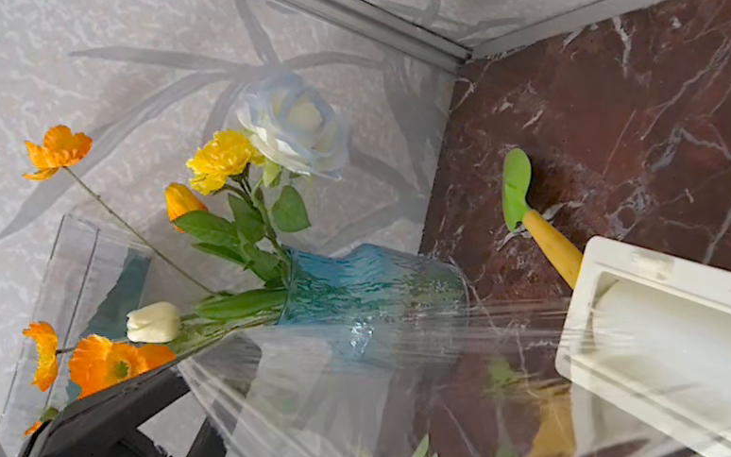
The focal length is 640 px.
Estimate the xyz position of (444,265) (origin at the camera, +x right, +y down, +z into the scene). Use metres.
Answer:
(0.091, 0.038, 0.703)

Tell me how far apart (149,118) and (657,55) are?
0.523 m

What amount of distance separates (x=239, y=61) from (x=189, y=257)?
0.226 m

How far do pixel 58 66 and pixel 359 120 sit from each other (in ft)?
1.094

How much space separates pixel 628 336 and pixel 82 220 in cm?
54.9

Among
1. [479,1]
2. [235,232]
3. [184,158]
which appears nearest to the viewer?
[235,232]

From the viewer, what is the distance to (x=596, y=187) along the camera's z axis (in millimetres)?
537

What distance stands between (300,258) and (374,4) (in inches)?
12.68

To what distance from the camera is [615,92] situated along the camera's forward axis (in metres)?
0.540

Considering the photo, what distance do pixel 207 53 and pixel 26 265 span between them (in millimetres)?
280

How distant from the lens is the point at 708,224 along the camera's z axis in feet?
1.402

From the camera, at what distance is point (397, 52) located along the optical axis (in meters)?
0.825

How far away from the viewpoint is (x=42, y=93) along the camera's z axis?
0.683m

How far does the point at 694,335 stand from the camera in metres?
0.341

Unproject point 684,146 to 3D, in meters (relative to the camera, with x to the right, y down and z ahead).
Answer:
(0.244, -0.058, 0.460)

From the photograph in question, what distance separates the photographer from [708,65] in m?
0.454

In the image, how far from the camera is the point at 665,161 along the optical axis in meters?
0.474

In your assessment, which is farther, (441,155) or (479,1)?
(441,155)

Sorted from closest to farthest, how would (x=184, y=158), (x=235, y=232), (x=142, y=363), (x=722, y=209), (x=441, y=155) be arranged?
1. (x=722, y=209)
2. (x=142, y=363)
3. (x=235, y=232)
4. (x=184, y=158)
5. (x=441, y=155)

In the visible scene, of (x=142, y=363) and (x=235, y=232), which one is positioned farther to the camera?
(x=235, y=232)

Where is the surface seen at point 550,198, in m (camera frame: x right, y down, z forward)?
(0.178, -0.026, 0.590)

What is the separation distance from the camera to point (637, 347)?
37.9 cm
